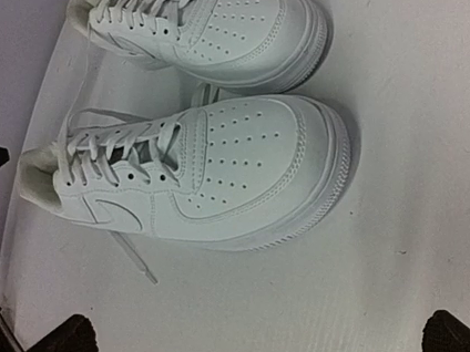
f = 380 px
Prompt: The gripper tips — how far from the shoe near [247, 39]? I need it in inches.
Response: 8.1

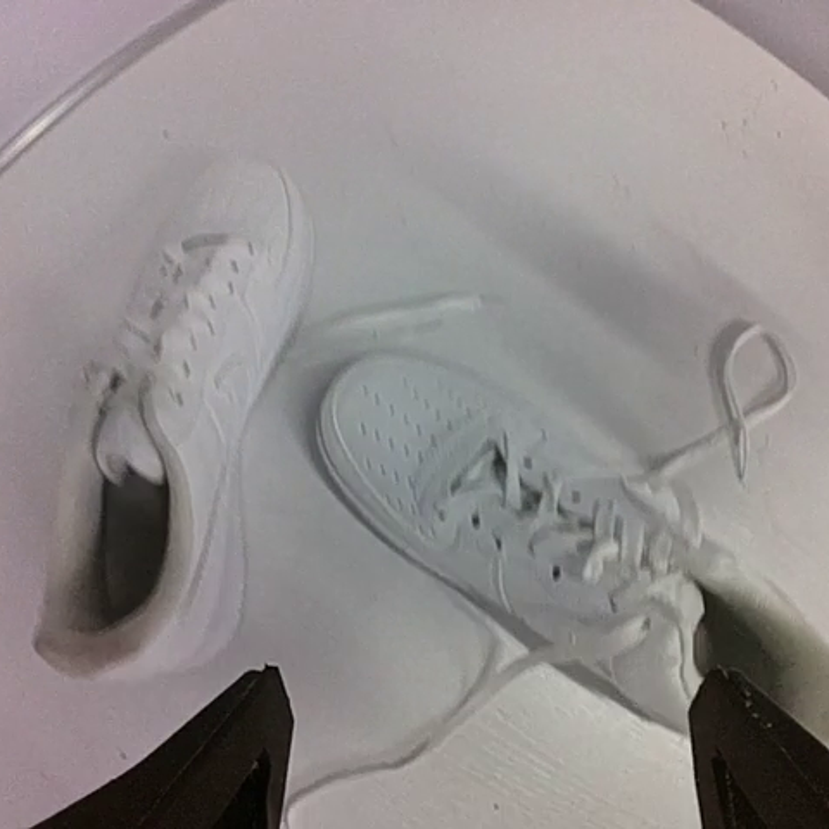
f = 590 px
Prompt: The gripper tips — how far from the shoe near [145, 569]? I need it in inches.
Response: 7.2

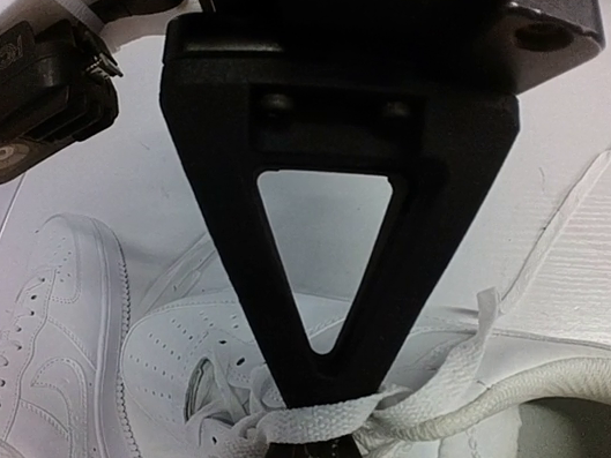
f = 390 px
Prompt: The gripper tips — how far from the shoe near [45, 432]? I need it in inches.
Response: 6.5

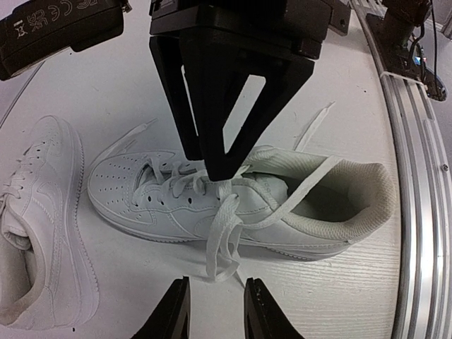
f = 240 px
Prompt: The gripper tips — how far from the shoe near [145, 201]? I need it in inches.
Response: 4.5

